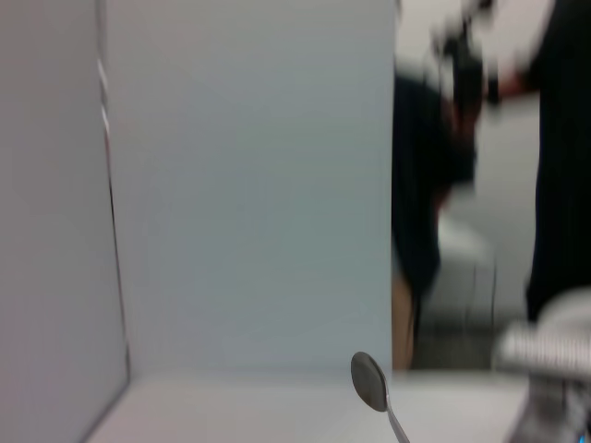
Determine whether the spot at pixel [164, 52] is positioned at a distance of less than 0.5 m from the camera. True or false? False
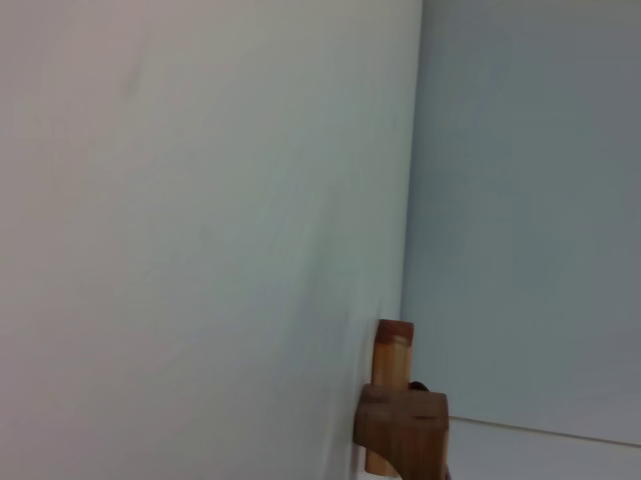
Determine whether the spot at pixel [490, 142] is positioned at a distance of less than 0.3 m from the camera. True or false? False
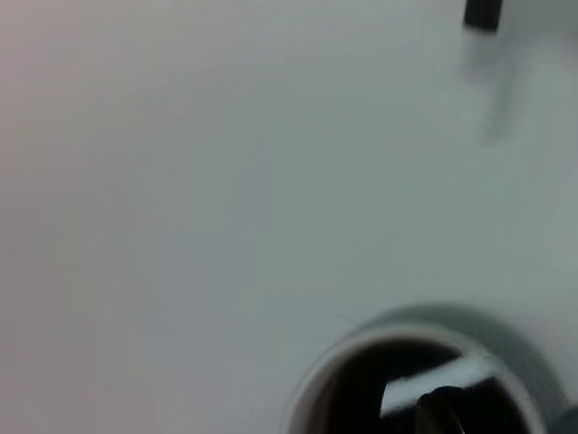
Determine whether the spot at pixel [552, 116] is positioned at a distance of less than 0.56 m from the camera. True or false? True
